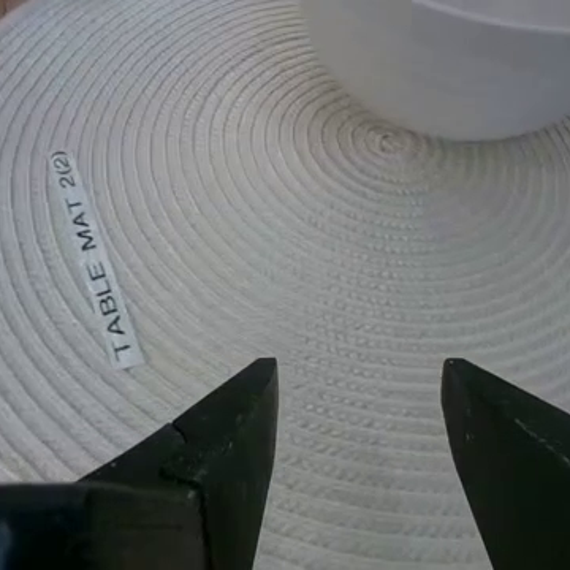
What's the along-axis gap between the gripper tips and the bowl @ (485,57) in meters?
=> Approximately 0.067 meters.
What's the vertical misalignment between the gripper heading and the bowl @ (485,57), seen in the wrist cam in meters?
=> 0.068 meters up in the wrist view.
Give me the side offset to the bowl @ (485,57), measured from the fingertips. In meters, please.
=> Around 0.040 meters to the right.
